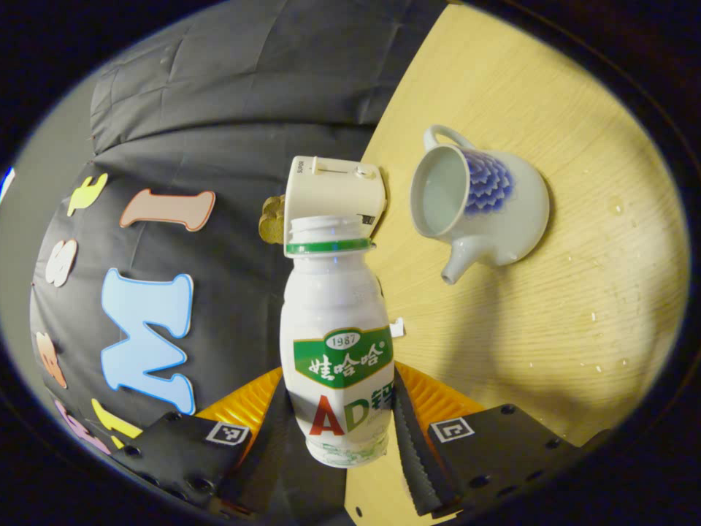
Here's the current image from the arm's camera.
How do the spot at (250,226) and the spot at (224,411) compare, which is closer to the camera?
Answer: the spot at (224,411)
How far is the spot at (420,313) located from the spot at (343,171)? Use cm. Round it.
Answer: roughly 27cm
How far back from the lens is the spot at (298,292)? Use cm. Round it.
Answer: roughly 10cm
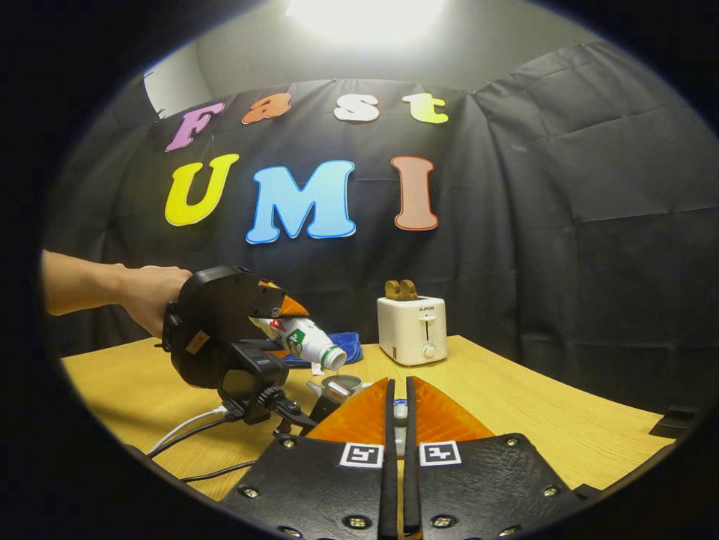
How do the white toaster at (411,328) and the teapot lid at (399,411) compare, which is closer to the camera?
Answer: the teapot lid
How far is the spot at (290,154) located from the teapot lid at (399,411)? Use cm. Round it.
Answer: roughly 95cm
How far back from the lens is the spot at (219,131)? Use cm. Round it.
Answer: roughly 77cm
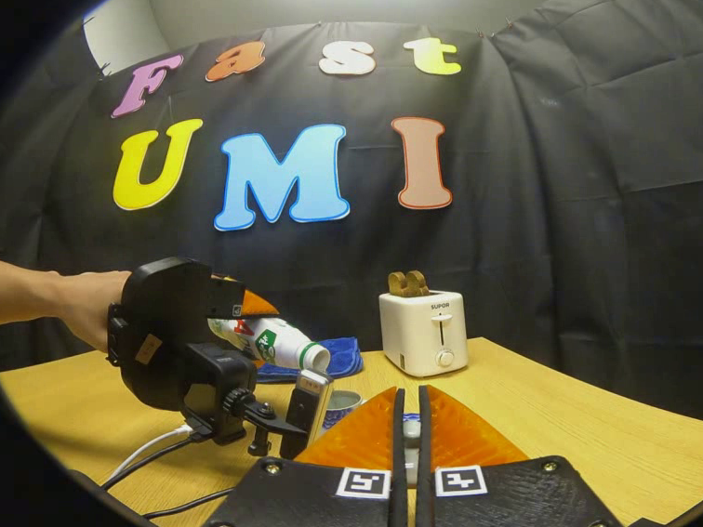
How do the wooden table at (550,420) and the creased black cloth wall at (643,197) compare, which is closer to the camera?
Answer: the wooden table
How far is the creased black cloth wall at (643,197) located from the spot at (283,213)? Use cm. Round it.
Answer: roughly 84cm
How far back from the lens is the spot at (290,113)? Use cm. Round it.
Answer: roughly 79cm
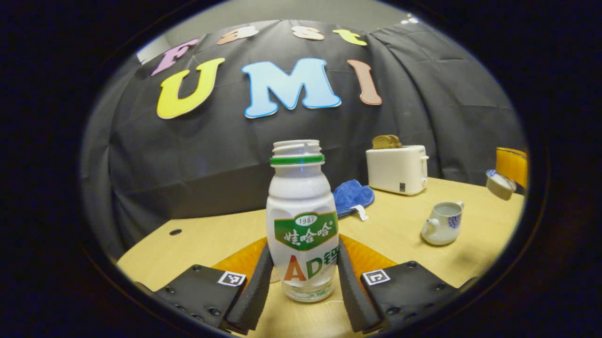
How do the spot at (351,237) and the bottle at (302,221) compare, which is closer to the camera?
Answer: the bottle at (302,221)
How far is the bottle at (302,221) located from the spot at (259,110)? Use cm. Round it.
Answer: roughly 49cm
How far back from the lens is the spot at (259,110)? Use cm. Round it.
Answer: roughly 47cm
